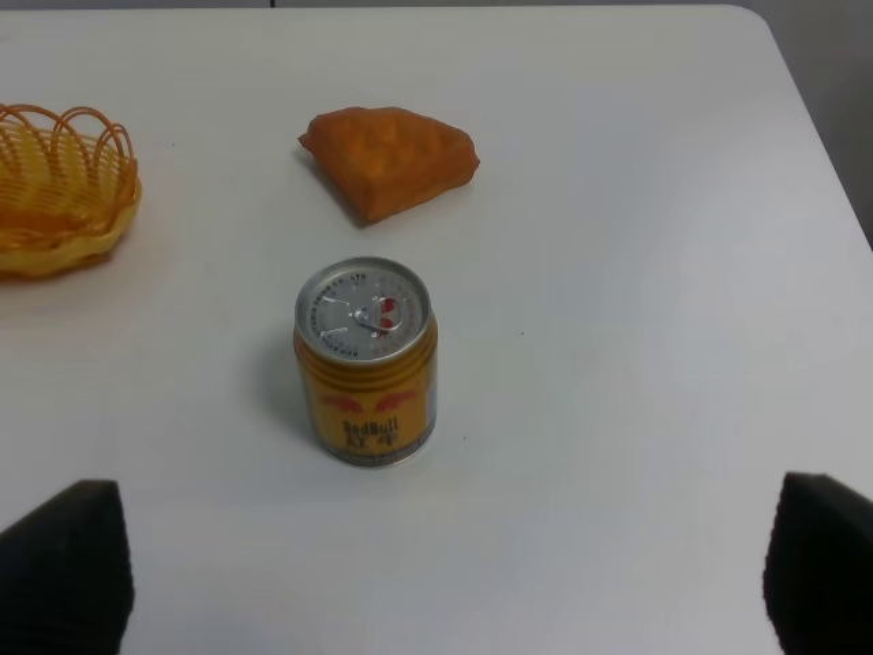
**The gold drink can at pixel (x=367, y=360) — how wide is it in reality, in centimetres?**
About 6.1 cm.

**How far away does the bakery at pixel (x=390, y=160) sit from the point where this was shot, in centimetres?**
About 49.7 cm.

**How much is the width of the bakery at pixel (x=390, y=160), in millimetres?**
About 85 mm.

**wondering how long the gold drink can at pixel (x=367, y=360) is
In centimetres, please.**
About 10.3 cm.

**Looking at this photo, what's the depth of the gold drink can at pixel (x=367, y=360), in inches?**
About 13.6 in.

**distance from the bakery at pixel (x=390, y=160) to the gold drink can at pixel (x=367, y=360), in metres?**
About 0.190 m.

